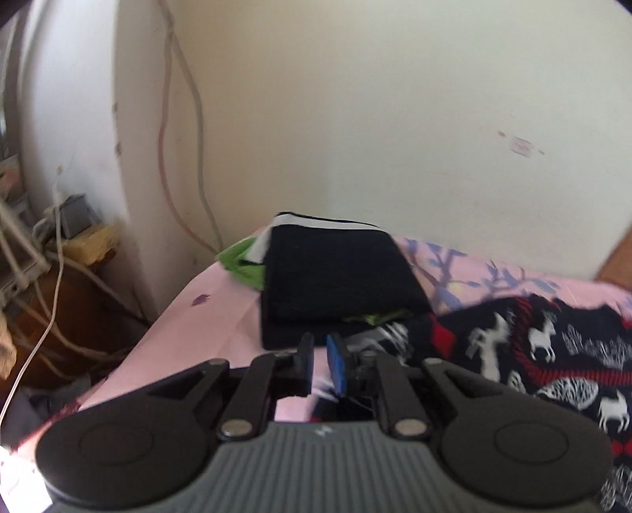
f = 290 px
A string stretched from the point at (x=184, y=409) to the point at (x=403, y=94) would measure 43.7 cm.
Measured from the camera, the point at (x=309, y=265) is 31.8 cm away.
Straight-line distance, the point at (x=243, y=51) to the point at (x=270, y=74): 6.6 cm.
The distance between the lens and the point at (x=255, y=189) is 48.1 cm.
